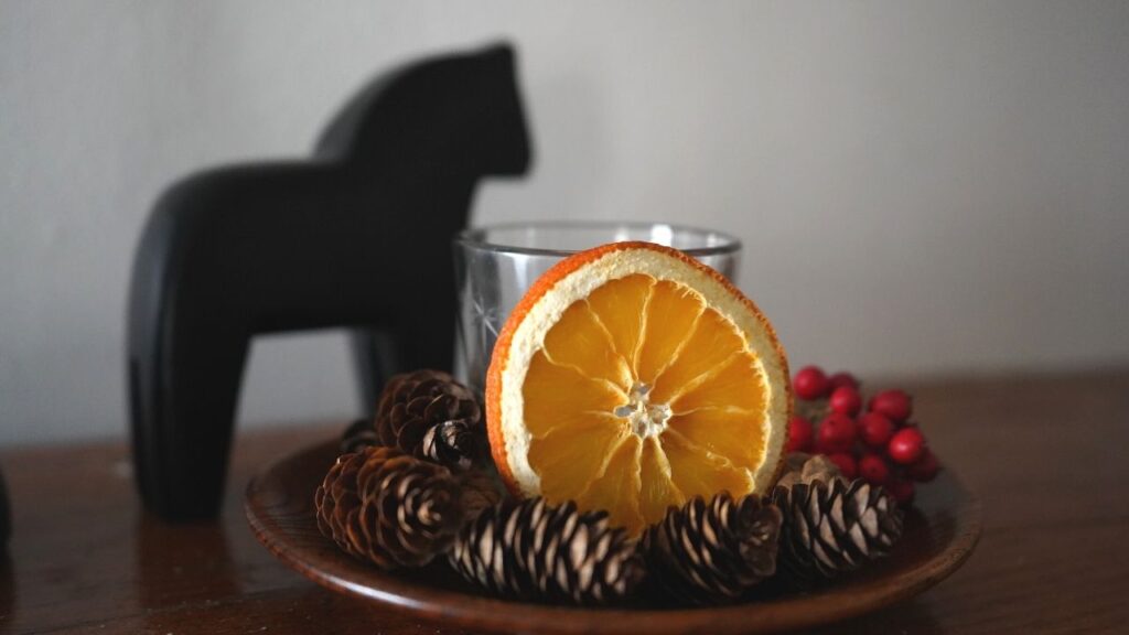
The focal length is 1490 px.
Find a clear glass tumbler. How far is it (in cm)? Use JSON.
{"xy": [530, 258], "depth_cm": 33.7}
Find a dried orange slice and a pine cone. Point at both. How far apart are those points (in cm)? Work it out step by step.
Dried orange slice: pixel (636, 387), depth ≈ 31.4 cm
Pine cone: pixel (547, 553), depth ≈ 28.8 cm
Difference across the image ≈ 3.6 cm
Depth difference = 31.4 - 28.8 = 2.6 cm
Straight-line distance = sqrt(difference across the image^2 + depth difference^2) = sqrt(3.6^2 + 2.6^2) = 4.4 cm
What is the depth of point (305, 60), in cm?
48.6
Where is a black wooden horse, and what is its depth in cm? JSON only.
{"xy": [311, 260], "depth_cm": 39.3}
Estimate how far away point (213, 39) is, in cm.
47.1
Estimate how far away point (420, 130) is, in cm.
41.5
